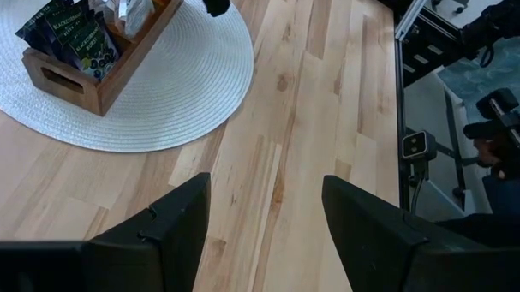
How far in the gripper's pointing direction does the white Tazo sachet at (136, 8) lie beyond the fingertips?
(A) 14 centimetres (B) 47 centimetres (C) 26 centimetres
C

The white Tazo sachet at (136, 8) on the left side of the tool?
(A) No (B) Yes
B

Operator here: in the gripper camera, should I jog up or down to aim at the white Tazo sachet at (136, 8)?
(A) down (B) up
B

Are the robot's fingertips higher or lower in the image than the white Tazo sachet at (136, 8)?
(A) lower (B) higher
A

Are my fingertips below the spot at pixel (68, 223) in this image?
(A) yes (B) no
B

